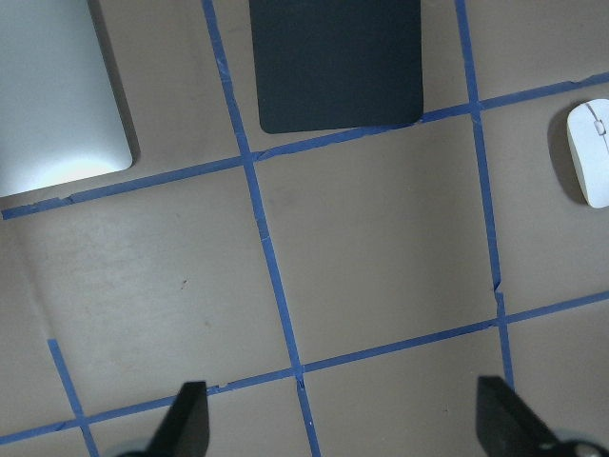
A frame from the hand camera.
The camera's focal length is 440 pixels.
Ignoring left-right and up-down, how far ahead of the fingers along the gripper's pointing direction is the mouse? 303 mm.
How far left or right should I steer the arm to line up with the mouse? 272 mm right.
